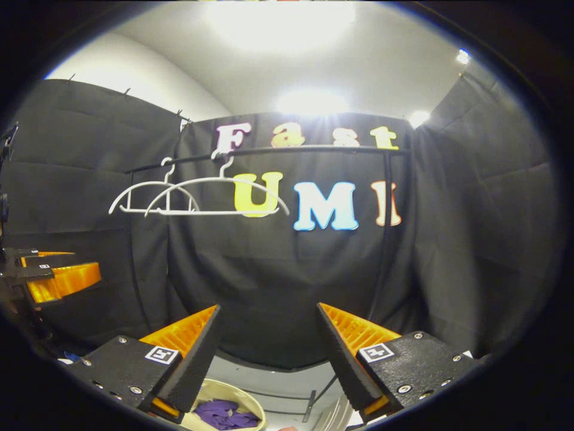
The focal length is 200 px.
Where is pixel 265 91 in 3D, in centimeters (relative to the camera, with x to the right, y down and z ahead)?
(-27.8, -217.8, 235.1)

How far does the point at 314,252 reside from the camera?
3.250 feet

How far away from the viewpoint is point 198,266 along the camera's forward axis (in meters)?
1.043

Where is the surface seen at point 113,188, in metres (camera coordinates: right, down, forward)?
(-0.955, -0.181, 0.726)

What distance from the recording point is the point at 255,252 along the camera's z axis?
102.3 cm

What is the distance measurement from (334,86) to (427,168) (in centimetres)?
224.2

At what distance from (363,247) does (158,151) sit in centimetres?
149.0

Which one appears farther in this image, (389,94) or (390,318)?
(389,94)

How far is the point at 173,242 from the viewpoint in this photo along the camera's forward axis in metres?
1.074

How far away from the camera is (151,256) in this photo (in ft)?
3.076

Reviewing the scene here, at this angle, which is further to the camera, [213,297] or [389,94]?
[389,94]

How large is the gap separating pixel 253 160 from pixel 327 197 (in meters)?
0.544

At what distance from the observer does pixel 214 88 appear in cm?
218.6

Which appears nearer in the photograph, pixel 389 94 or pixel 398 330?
pixel 398 330

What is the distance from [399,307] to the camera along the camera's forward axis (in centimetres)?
91.7

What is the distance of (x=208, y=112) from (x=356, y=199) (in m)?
2.776

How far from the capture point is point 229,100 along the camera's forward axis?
2.550 meters

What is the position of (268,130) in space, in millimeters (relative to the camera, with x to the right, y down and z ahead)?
(-119, -679, 1213)

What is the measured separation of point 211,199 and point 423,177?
1343 millimetres

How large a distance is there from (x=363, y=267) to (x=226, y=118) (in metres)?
1.493

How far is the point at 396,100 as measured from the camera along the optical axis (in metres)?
2.171
